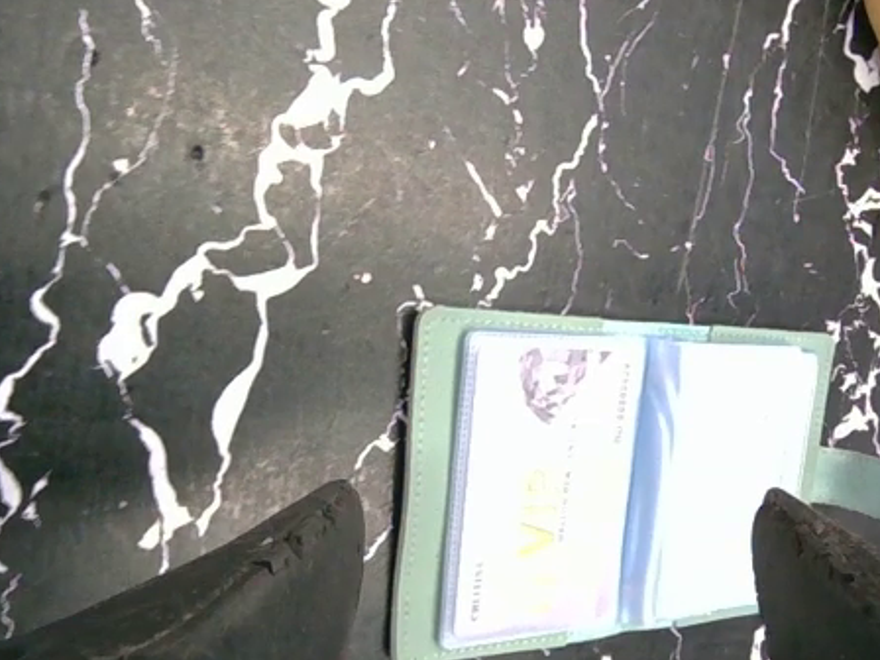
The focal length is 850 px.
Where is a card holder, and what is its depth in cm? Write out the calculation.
Pixel: (609, 435)
Opposite edges: (653, 628), (673, 326)
Size in the image = sqrt((673 - 653)^2 + (628 - 326)^2) = 303 px
Actual size ≈ 10.0 cm
Depth = focal length * actual size / size in the image = 850 * 10.0 / 303 = 28.1 cm
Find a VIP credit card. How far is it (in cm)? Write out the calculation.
Pixel: (550, 385)
Opposite edges: (530, 632), (556, 335)
Size in the image = sqrt((556 - 530)^2 + (632 - 335)^2) = 298 px
Actual size ≈ 9.0 cm
Depth = focal length * actual size / size in the image = 850 * 9.0 / 298 = 25.7 cm
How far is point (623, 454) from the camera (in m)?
0.264
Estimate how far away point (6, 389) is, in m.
0.186
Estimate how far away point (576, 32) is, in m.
0.240
